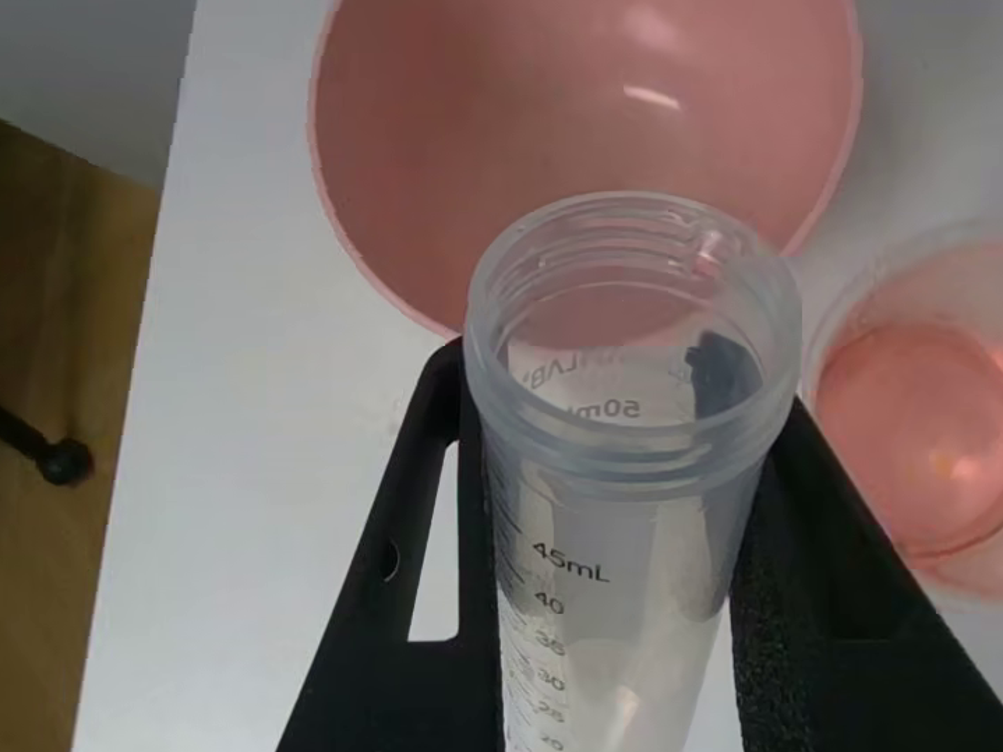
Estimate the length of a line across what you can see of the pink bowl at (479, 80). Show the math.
Real span ~ 15.0 cm
Edges: (310, 118), (860, 118)
Span in the image = 860 - 310 = 550 px
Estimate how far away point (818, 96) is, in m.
0.251
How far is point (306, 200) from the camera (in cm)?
34.5
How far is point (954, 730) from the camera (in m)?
0.069
